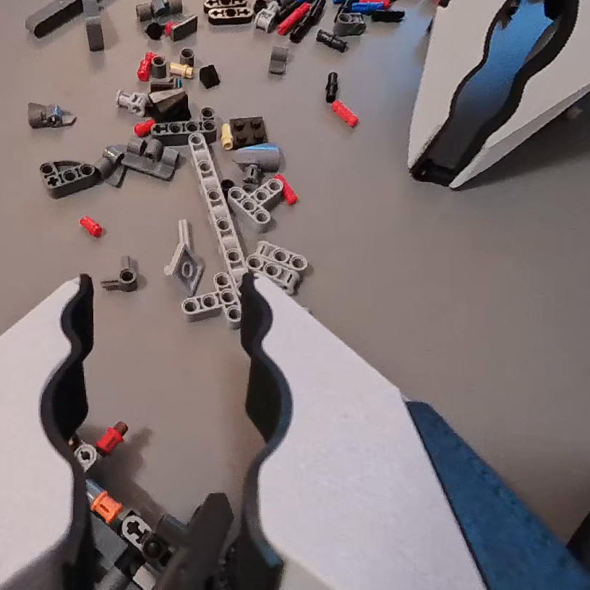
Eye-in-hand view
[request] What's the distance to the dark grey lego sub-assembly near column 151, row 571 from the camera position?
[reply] 17.5 centimetres
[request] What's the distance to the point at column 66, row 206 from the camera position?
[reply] 25.2 centimetres
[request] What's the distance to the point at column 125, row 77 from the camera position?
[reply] 29.3 centimetres
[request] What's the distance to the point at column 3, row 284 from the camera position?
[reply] 22.8 centimetres
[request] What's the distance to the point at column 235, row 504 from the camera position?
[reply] 20.9 centimetres
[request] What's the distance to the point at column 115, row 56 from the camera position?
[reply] 29.8 centimetres
